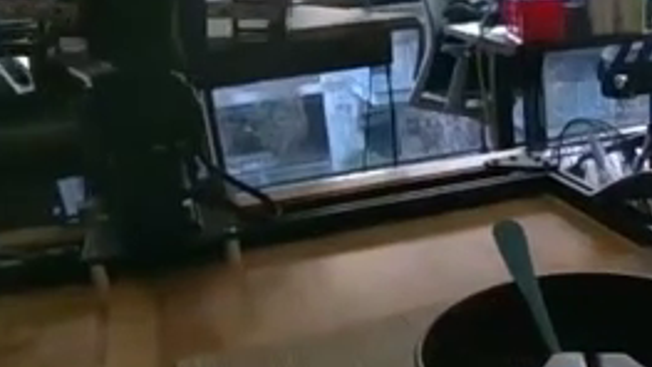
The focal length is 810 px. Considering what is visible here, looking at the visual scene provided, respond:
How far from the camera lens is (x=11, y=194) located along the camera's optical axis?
1.01m

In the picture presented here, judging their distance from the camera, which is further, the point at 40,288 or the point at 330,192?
the point at 330,192

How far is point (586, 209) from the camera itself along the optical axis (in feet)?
2.34

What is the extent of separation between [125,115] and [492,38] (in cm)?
202.8

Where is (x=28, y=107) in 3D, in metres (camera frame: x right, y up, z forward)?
(-0.347, 0.088, 1.099)

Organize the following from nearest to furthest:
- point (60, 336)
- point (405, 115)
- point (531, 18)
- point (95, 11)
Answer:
point (95, 11)
point (60, 336)
point (531, 18)
point (405, 115)

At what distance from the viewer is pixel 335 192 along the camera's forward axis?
0.81m

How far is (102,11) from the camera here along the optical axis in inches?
21.85

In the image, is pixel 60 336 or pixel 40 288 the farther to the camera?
pixel 40 288

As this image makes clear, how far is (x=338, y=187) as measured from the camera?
82.8 centimetres

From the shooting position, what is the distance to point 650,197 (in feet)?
2.20

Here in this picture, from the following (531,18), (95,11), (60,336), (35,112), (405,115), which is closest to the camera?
(95,11)

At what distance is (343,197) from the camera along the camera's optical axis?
2.639ft

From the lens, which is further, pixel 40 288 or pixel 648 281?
pixel 40 288

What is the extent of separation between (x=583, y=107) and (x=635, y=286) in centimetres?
332.3

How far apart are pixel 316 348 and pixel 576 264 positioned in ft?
0.70

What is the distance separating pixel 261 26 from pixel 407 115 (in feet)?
9.17

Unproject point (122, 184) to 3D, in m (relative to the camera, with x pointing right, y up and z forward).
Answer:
(-0.160, -0.003, 0.721)

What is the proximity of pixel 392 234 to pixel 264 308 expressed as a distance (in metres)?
0.17

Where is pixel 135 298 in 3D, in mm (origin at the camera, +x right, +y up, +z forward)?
(-140, -90, 663)

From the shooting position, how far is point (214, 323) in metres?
0.60

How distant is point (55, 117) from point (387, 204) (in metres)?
0.49

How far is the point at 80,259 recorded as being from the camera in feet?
2.36
